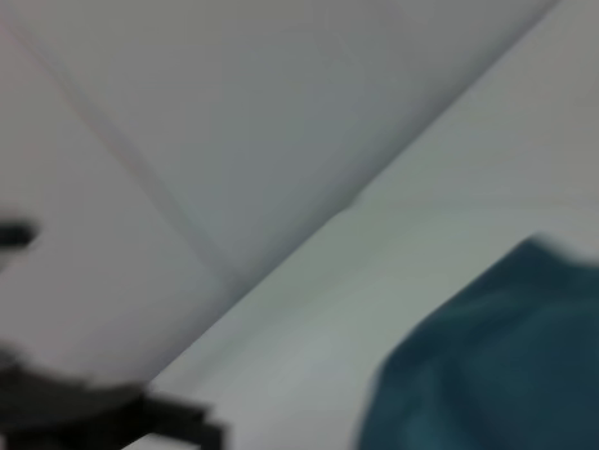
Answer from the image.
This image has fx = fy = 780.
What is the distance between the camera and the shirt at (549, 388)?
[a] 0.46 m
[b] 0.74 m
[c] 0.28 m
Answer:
a
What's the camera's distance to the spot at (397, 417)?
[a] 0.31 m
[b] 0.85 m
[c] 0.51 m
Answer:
c
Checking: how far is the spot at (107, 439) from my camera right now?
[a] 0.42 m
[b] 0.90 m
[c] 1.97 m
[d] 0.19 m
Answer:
a
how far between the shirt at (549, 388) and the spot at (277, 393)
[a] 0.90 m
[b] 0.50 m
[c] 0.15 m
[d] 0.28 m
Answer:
d
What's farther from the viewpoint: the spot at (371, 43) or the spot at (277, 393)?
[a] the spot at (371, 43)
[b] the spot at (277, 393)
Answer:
a
